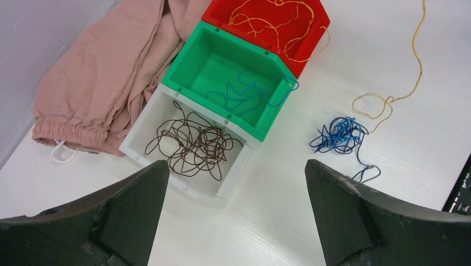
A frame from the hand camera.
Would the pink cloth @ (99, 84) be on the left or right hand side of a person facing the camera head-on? right
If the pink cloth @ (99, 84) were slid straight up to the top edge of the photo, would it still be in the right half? no
